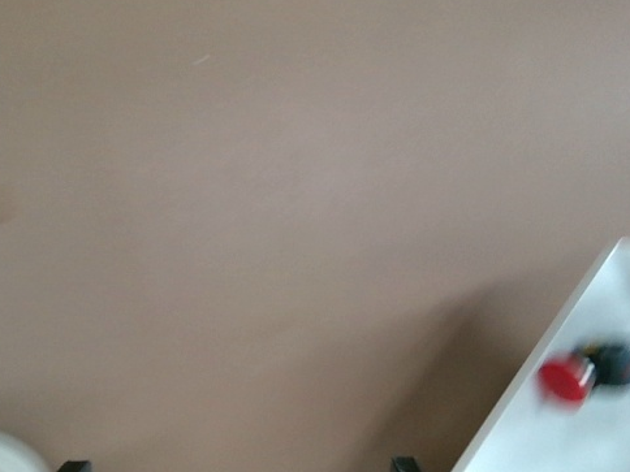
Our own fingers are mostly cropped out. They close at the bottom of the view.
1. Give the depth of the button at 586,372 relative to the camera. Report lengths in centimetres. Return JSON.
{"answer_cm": 39.5}
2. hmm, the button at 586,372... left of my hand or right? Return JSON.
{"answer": "right"}
